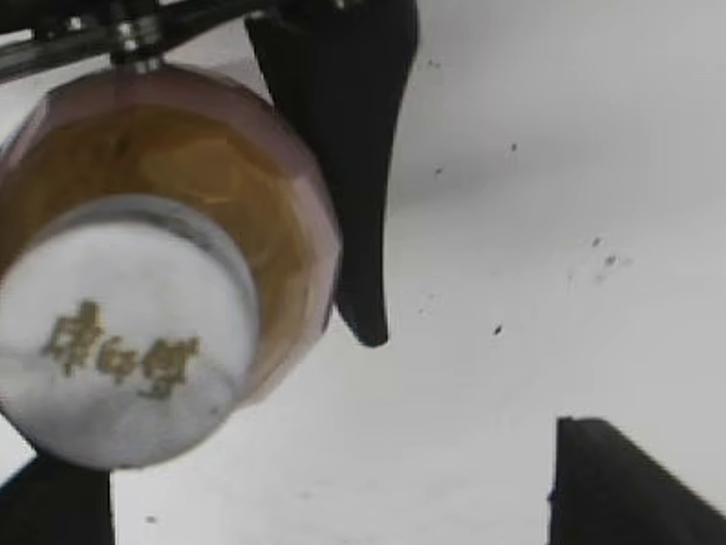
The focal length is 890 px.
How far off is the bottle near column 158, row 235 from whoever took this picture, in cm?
about 10.2 cm
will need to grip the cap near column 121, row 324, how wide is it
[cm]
about 3.4 cm
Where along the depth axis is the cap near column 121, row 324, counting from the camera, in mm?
about 102 mm
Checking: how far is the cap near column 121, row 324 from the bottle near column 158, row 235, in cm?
about 1.1 cm
